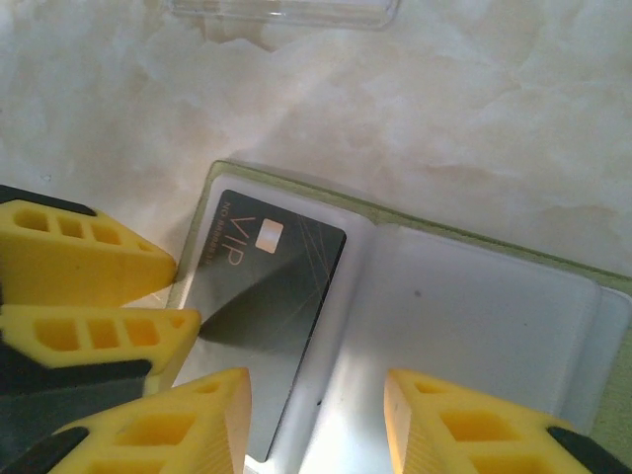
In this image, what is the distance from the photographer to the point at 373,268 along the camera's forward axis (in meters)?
0.128

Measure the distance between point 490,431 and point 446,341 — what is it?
0.048m

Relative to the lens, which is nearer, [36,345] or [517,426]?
[517,426]

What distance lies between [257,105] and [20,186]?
144 mm

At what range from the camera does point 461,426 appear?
0.072 metres

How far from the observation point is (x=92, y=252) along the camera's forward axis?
0.428ft

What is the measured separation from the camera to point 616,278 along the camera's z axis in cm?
11.3

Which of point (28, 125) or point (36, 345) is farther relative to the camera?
point (28, 125)

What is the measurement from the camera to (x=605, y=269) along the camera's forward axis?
0.376ft

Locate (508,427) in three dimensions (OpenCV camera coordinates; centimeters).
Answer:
(3.3, 3.2, 6.6)

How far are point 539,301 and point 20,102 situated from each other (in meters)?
0.264

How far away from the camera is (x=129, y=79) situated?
7.24 inches

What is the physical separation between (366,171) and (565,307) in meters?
0.076

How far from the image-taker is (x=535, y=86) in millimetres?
124

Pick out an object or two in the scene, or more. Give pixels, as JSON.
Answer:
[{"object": "clear card", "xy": [282, 10]}]

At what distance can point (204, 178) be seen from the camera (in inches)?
6.50

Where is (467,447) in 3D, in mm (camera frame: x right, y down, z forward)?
(23, 32, 59)

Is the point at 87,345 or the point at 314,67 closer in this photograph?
the point at 87,345
